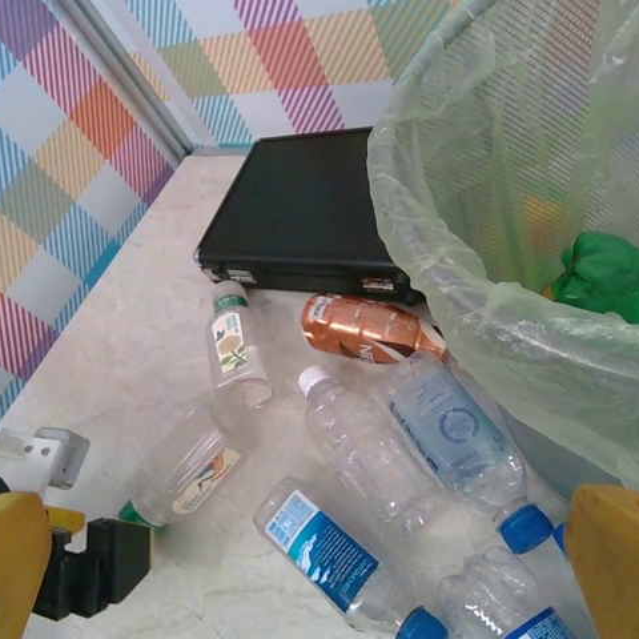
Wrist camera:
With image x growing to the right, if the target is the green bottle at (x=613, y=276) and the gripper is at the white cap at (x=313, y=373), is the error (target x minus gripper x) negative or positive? positive
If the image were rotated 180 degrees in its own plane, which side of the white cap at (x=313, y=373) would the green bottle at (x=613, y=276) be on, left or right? left
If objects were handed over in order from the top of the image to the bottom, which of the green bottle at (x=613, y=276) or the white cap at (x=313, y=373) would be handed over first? the green bottle
